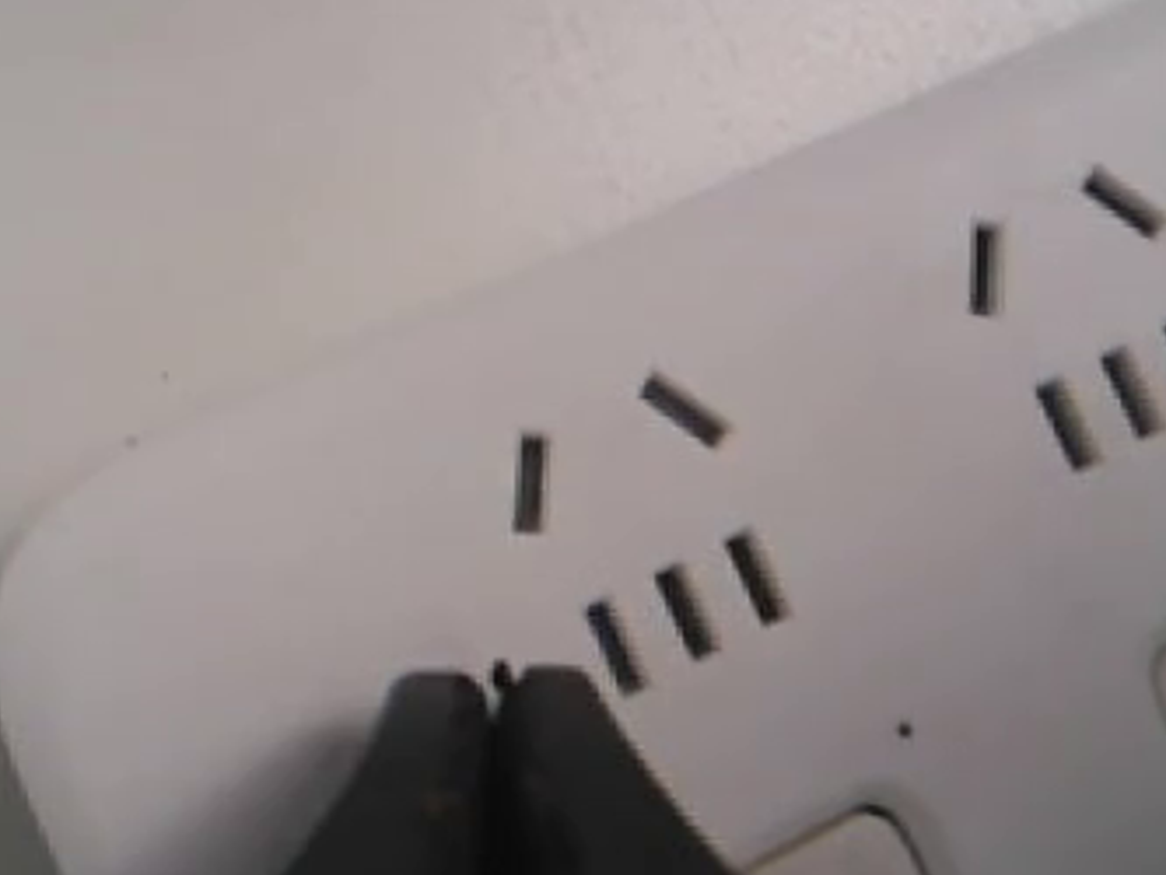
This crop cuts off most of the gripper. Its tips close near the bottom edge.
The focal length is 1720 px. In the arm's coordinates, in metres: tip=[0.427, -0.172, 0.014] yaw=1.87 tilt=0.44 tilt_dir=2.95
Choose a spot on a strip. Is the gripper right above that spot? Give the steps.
Strip: at (306, 530)
Going straight down, the gripper lands at: (398, 772)
Offset right in the picture: about -0.012 m
Offset up in the picture: about 0.023 m
Picture right, in the arm's axes = (cos(yaw), sin(yaw)) = (cos(1.87), sin(1.87)) = (-0.295, 0.956)
Picture up, in the arm's axes = (-sin(yaw), cos(yaw)) = (-0.956, -0.295)
Move = offset right * picture right + offset up * picture up = -0.012 * (-0.295, 0.956) + 0.023 * (-0.956, -0.295) = (-0.018, -0.018) m
Target = tip + move = (0.427, -0.172) + (-0.018, -0.018) = (0.409, -0.190) m
Distance to move = sqrt((-0.018)^2 + (-0.018)^2) = 0.025 m
Lined up (within 0.02 m)? 0.025 >= 0.02, so no
